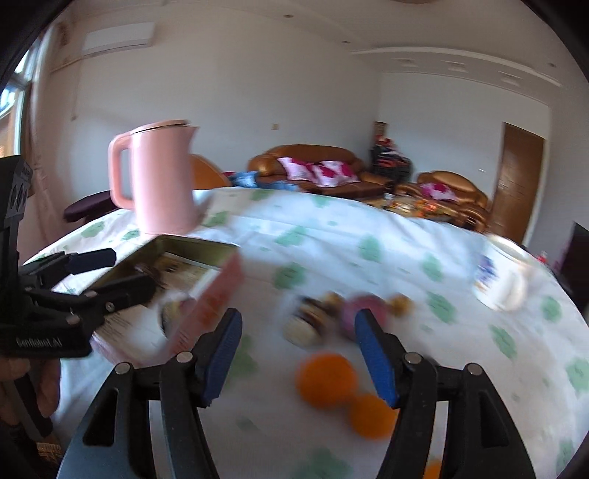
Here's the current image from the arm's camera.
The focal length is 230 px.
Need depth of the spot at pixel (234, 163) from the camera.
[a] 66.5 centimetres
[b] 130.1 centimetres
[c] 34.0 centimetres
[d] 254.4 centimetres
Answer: d
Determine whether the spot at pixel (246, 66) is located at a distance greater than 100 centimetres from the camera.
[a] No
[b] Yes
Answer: b
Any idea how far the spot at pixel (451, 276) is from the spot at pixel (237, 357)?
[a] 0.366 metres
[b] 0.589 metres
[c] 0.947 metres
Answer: a
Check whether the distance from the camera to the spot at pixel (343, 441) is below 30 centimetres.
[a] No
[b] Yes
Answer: b
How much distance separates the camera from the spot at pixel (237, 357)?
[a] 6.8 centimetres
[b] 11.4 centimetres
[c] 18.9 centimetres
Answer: c
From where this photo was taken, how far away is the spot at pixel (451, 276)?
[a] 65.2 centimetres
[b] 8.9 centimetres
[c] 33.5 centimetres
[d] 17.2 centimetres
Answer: c
